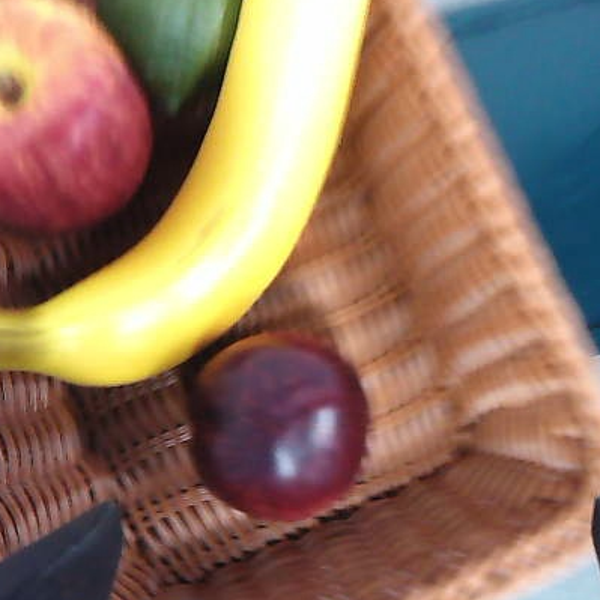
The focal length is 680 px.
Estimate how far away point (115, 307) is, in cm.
20.4
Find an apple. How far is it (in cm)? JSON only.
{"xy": [23, 110], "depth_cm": 19.3}
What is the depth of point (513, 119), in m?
0.295
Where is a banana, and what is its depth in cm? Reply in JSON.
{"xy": [206, 217], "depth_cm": 22.0}
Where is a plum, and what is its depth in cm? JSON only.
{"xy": [277, 424], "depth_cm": 19.7}
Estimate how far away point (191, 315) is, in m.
0.215
